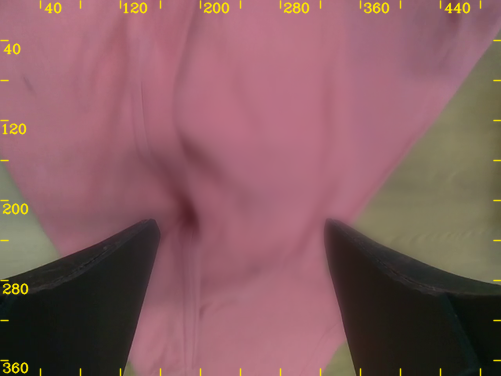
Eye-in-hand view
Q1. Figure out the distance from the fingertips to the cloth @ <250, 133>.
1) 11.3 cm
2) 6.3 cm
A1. 1

